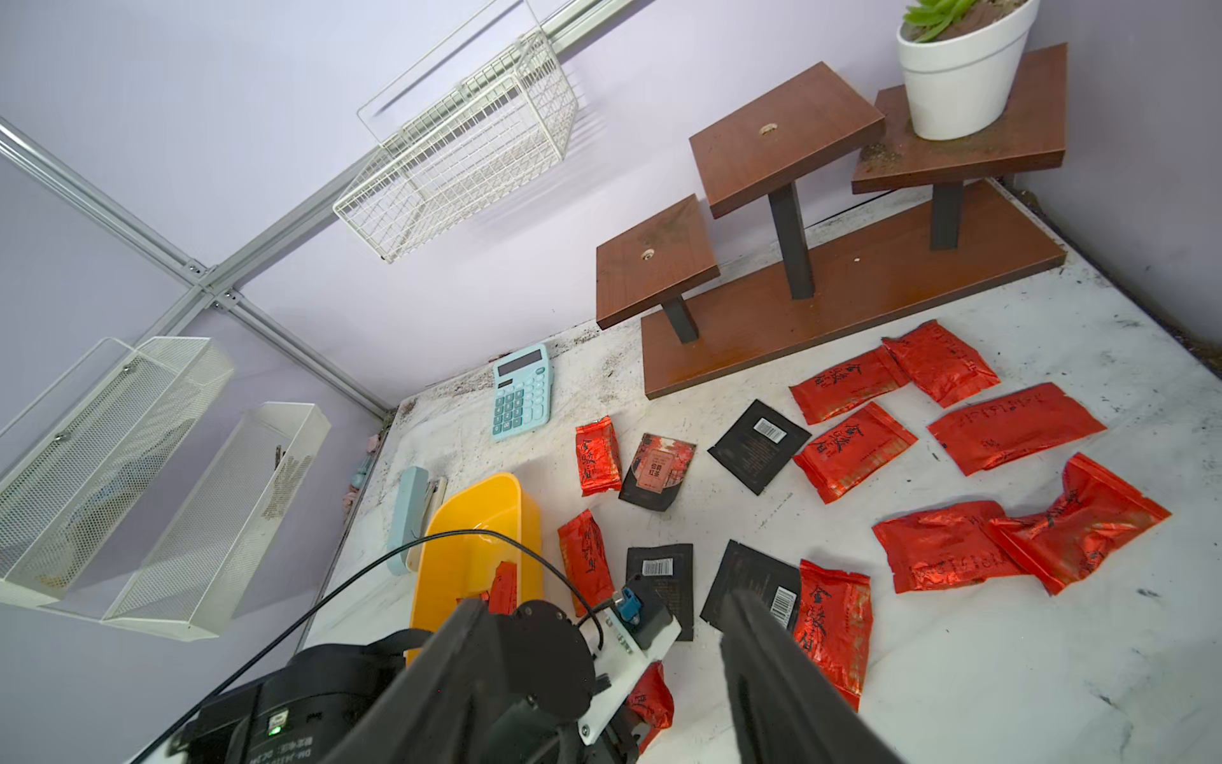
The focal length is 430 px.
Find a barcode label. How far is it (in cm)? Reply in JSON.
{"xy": [655, 566], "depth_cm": 47.1}
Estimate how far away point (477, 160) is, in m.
0.59
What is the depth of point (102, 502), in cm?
51.9
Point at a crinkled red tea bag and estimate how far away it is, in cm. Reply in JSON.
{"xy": [944, 364], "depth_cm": 42.3}
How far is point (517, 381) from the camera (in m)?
0.76
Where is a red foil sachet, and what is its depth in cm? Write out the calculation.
Pixel: (842, 457)
Edge pixels: (810, 480), (894, 420)
Size in the image = √((894 - 810)² + (480 - 420)²) = 103 px
Actual size ≈ 10.1 cm
Depth = focal length · actual size / size in the image = 430 · 10.1 / 103 = 42.2 cm
